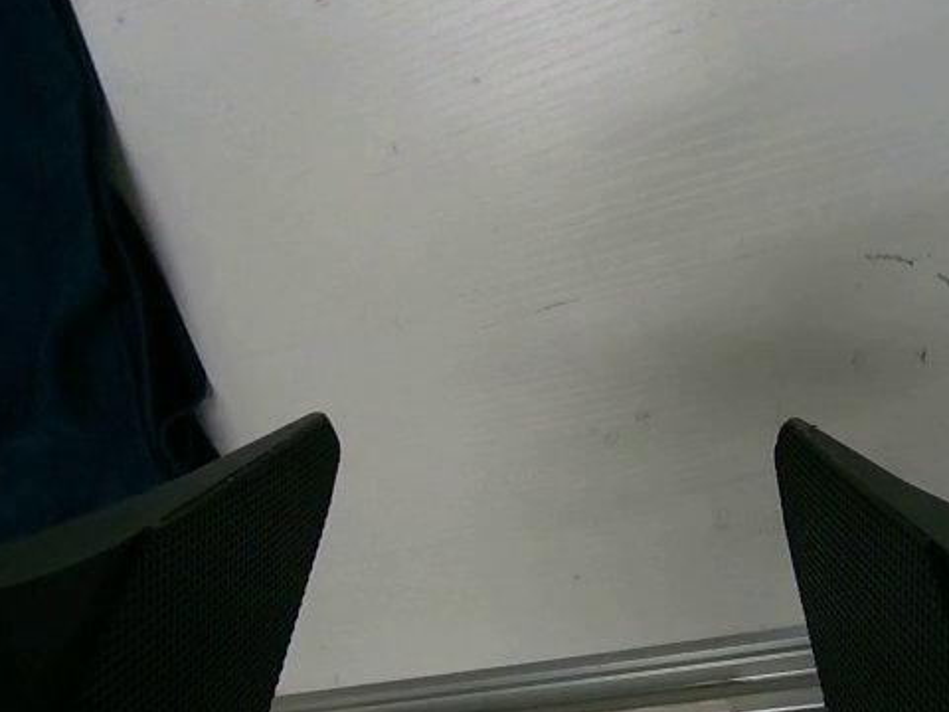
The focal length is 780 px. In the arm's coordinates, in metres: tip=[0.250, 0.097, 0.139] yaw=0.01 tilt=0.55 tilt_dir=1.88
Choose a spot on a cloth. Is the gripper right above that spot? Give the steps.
Cloth: pixel (78, 370)
Spot straight below the gripper: (637, 267)
Gap right in the image ≈ -0.224 m
Gap up in the image ≈ -0.051 m
Image right, in the arm's axes = (cos(yaw), sin(yaw)) = (cos(0.01), sin(0.01)) = (1.000, 0.010)
Image up, in the arm's axes = (-sin(yaw), cos(yaw)) = (-0.010, 1.000)
Move = gap right * image right + gap up * image up = -0.224 * (1.000, 0.010) + (-0.051) * (-0.010, 1.000) = (-0.223, -0.053) m
New position = tip + move = (0.250, 0.097) + (-0.223, -0.053) = (0.027, 0.044) m
Length of the move = sqrt((-0.223)^2 + (-0.053)^2) = 0.229 m
Lined up (within 0.02 m)? 0.229 >= 0.02, so no
